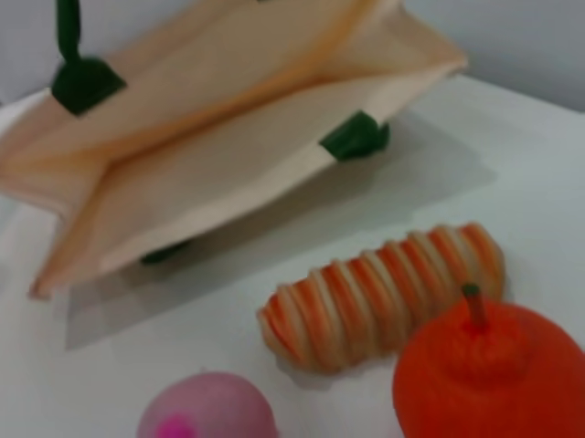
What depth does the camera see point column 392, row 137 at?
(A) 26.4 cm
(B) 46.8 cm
(B)
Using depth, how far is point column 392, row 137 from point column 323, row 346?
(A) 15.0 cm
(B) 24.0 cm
(B)
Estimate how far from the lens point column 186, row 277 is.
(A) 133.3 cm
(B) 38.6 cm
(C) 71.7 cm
(B)
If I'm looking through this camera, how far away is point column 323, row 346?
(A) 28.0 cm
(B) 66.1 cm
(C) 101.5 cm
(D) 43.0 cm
(A)
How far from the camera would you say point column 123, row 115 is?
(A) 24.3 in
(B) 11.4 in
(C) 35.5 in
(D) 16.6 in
(D)
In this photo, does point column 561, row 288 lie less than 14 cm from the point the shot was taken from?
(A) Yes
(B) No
(B)
